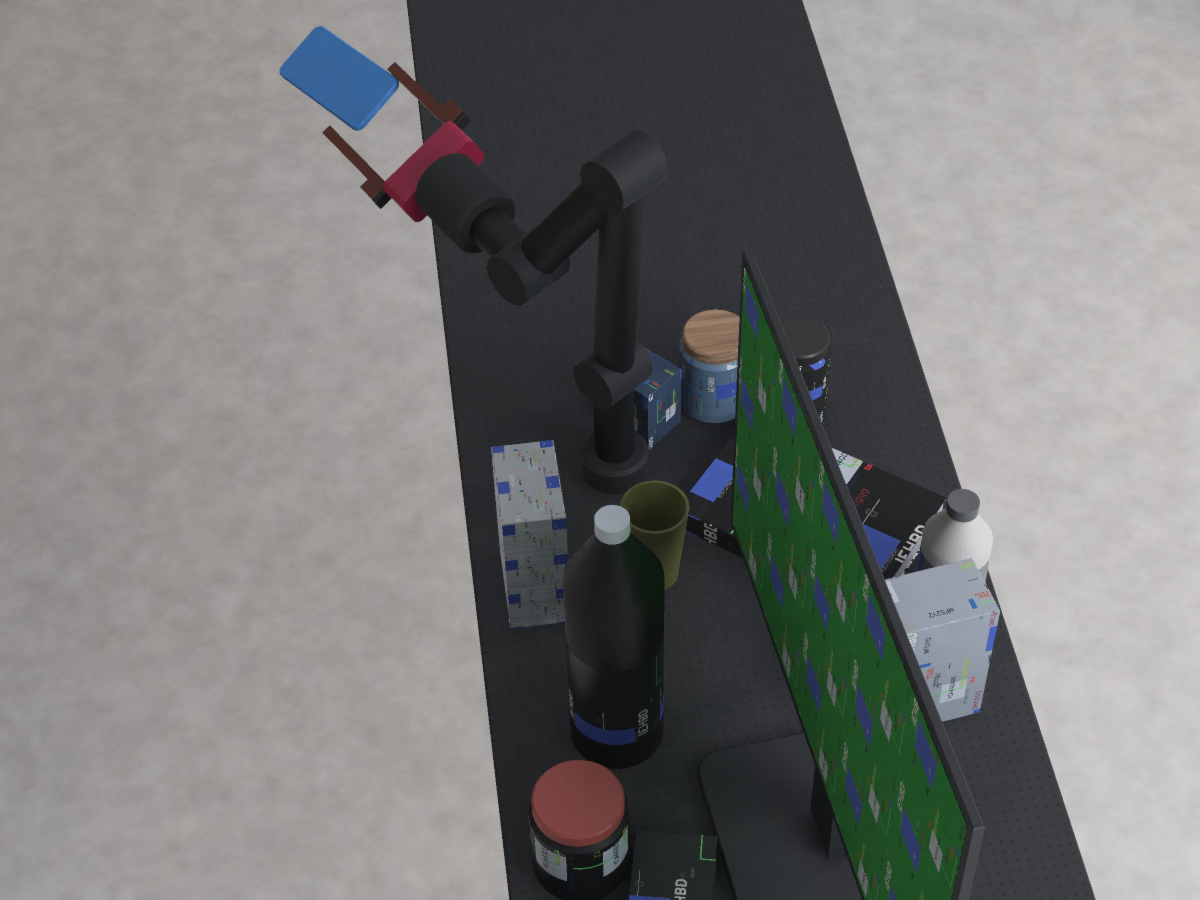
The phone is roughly 0.07 meters across.
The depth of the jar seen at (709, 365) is 2.17 meters.
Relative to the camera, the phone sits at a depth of 2.15 meters.
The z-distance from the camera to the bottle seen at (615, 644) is 1.80 meters.
